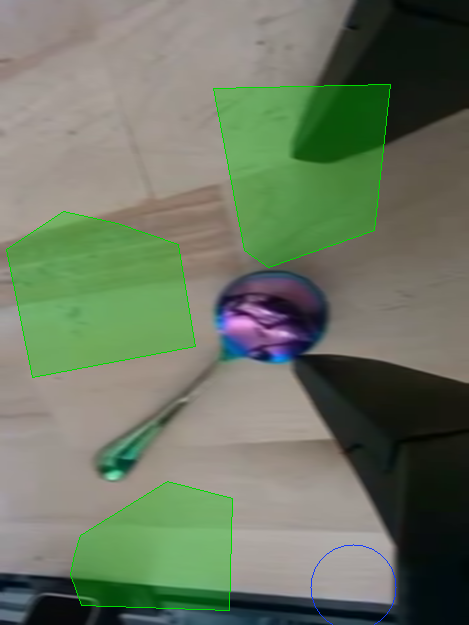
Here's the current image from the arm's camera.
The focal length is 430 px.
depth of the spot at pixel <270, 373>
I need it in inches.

5.6

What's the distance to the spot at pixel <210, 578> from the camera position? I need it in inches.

7.9

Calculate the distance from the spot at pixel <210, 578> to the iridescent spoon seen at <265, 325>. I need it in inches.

5.9

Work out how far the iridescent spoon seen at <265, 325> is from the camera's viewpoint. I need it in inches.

4.5

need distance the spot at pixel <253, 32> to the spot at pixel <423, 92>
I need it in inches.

1.8

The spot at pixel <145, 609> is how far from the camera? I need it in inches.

8.9

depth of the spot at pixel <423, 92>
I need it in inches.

3.0

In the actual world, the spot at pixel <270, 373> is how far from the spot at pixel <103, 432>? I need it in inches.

3.1

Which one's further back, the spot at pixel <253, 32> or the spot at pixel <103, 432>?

spot at pixel <103, 432>

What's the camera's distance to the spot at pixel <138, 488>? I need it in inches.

7.3

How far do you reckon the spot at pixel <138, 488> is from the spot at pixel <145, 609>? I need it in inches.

3.5

